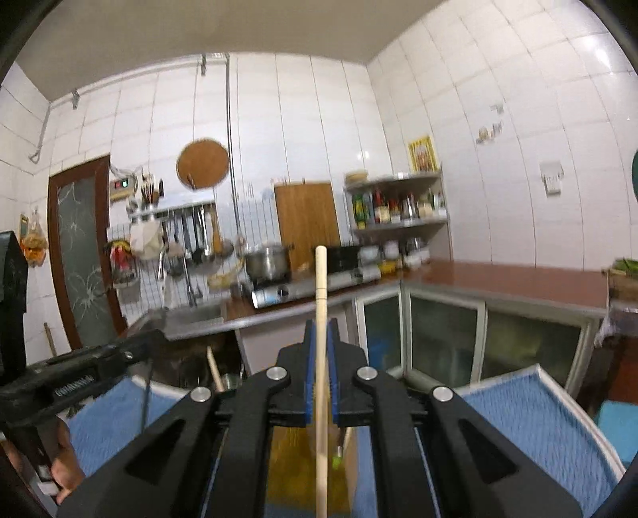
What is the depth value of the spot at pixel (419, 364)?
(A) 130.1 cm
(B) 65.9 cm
(A)

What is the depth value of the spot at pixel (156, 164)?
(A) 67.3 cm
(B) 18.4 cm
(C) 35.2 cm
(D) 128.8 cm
(D)

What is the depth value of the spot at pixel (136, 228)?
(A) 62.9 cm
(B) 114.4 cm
(B)

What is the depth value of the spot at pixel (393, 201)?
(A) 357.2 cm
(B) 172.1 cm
(B)

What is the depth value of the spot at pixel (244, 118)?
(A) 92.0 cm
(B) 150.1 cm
(B)

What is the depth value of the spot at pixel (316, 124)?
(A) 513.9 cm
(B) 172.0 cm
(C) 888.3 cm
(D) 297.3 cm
(B)

